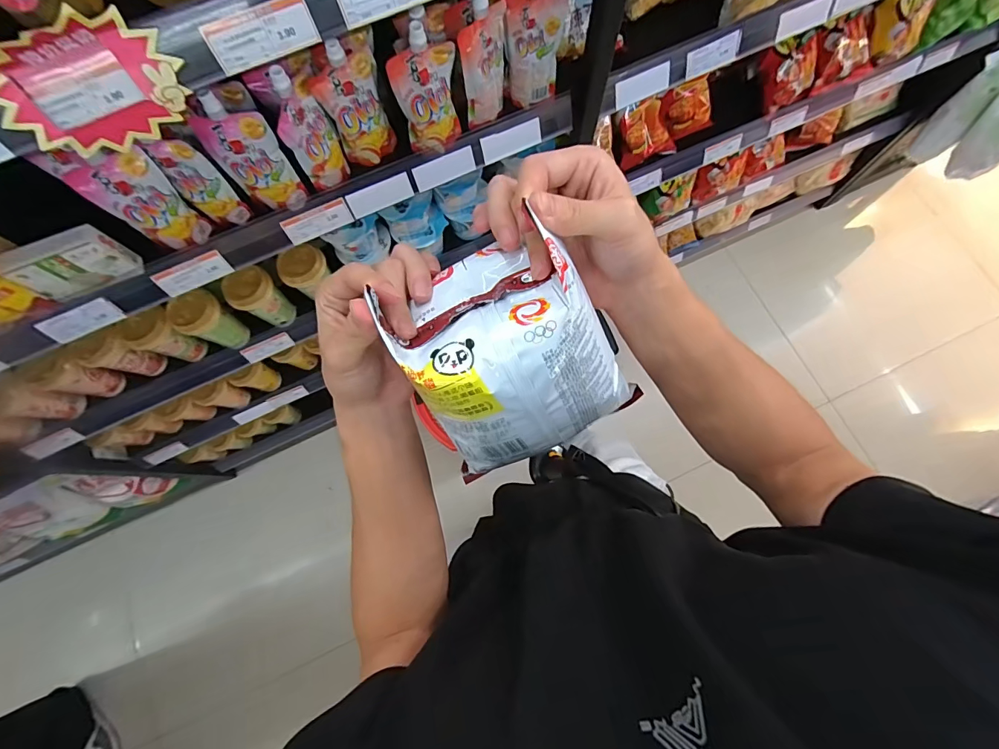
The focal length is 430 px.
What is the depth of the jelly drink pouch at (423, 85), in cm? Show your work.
Edge pixels: (415, 17), (425, 153)
Actual size ≈ 17.4 cm
Size in pixels = sqrt((425 - 415)^2 + (153 - 17)^2) = 136 px
Depth = focal length * actual size / size in pixels = 430 * 17.4 / 136 = 55.0 cm
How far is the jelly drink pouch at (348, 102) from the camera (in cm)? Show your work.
Edge pixels: (332, 38), (368, 167)
Actual size ≈ 17.2 cm
Size in pixels = sqrt((368 - 332)^2 + (167 - 38)^2) = 134 px
Depth = focal length * actual size / size in pixels = 430 * 17.2 / 134 = 55.2 cm
